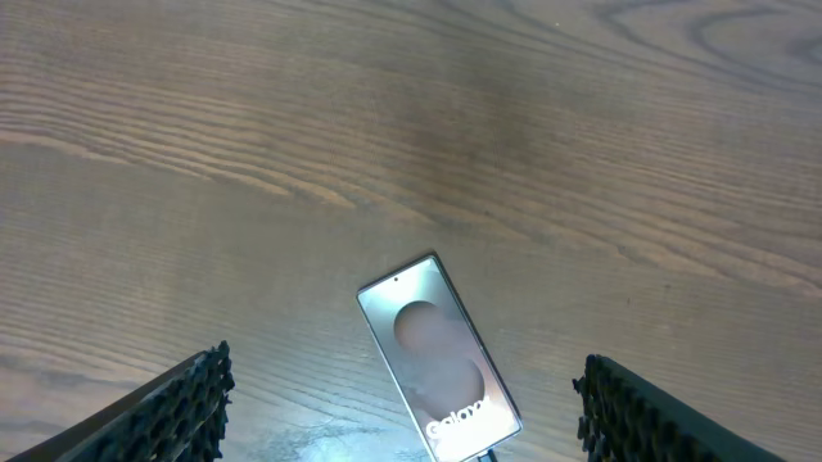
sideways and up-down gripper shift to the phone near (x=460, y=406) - 0.039 m right, then 0.214 m down
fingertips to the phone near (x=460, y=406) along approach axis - 0.179 m
